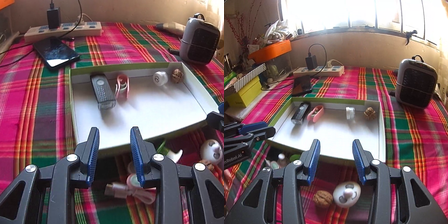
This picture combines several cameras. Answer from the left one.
What depth would a depth sensor at the camera report for the white cap near x=159, y=78?
Answer: I'd estimate 25.1 centimeters.
dist the phone near x=56, y=53 to the power strip near x=63, y=30?
Answer: It's about 12.3 centimeters.
Farther one, the black bike light near x=103, y=91 or the phone near x=56, y=53?
Answer: Farther: the phone
Guess how far the grey heater near x=198, y=42 is from the lens.
Answer: I'd estimate 30.1 centimeters.
How far should the jaws open to grab the white cap near x=159, y=78?
Answer: About 3.1 centimeters across.
